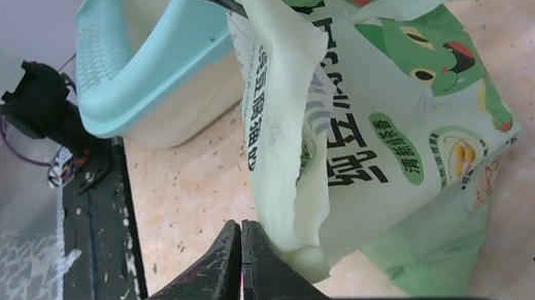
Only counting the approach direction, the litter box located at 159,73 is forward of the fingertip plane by 24.7 centimeters.
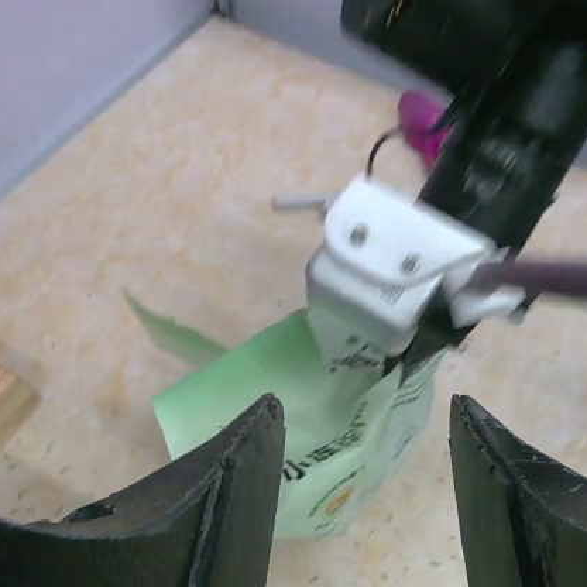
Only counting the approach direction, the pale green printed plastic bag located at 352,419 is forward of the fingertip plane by 8.5 centimeters.
